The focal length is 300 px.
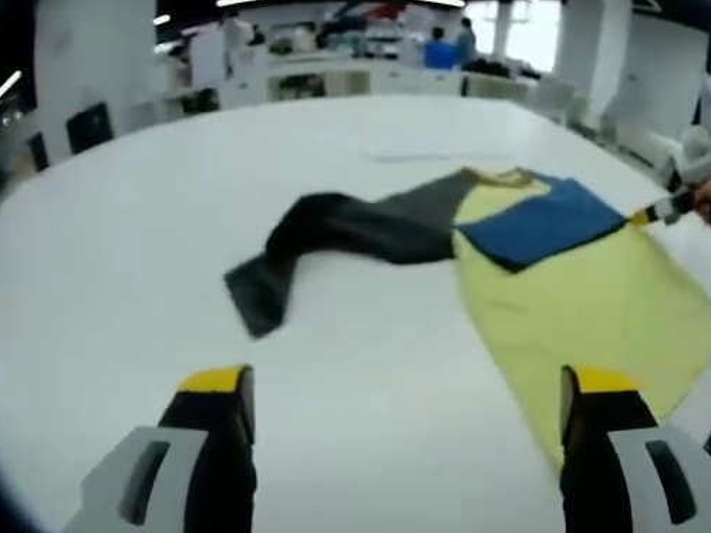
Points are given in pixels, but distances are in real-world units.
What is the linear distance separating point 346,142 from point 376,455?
0.529 metres

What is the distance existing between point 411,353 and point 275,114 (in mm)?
793

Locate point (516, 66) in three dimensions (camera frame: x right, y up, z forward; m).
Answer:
(2.152, 2.793, 3.080)

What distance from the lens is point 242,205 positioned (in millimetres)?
384

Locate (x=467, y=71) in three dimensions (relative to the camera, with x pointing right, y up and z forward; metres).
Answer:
(0.937, 1.730, 2.147)

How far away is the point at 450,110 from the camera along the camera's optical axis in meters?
0.801

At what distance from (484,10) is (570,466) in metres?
6.979

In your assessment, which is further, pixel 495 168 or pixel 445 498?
pixel 495 168

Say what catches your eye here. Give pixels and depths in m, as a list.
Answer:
- grey sleeve [343,228]: 0.298 m
- yellow garment [606,306]: 0.223 m

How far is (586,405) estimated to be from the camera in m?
0.064

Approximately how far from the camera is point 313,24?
4.518m

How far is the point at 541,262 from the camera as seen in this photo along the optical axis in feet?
0.907

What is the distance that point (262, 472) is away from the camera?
0.493 ft

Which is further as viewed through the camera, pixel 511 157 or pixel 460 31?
pixel 460 31

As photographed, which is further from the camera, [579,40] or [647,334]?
[579,40]

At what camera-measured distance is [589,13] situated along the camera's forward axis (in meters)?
2.044

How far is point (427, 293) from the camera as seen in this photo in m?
0.259

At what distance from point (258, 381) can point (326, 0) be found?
6659 mm
